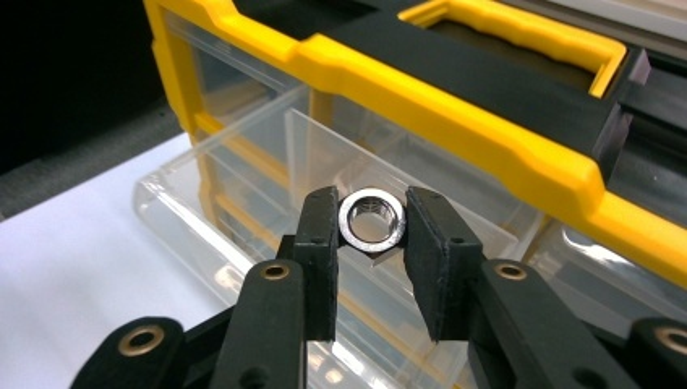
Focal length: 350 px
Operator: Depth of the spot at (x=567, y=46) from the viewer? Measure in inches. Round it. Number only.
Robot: 8
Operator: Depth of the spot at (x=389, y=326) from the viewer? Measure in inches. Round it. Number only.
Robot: 10
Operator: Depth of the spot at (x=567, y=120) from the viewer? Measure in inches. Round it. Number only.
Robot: 5
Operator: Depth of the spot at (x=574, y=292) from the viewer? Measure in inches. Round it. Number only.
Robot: 6
